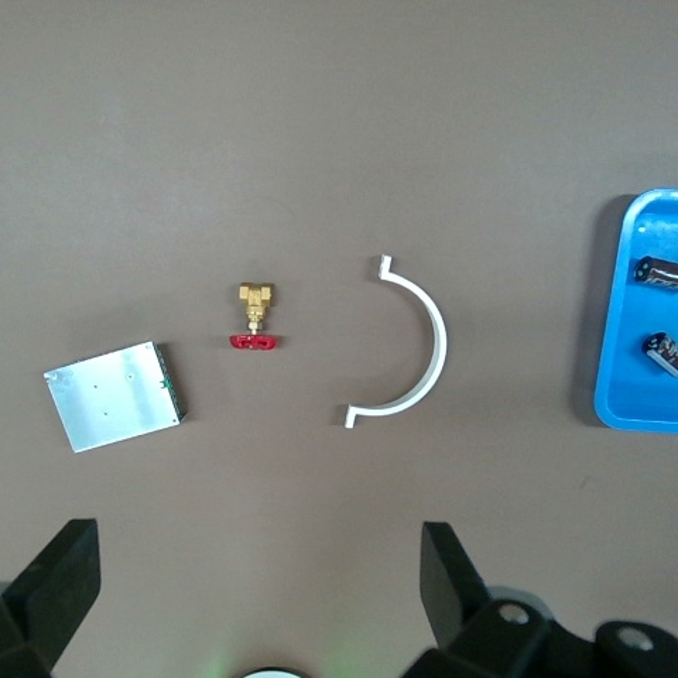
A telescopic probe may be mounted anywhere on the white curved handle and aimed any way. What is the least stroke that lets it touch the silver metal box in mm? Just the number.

180

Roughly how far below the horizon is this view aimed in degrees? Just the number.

80

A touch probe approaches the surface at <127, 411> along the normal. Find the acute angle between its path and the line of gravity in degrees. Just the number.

0

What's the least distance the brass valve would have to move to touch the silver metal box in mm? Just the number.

99

